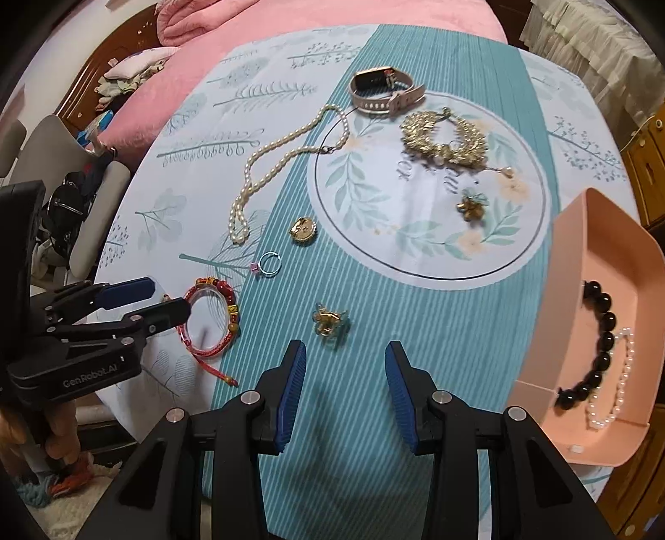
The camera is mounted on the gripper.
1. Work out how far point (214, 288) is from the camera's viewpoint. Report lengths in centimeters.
Around 19.1 cm.
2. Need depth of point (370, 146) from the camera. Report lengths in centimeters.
Somewhere near 19.8 cm.
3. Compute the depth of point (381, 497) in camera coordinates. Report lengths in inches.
4.8 in from the camera.
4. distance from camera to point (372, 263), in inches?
6.7 in.
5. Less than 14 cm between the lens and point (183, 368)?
no
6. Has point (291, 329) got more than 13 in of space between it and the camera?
no
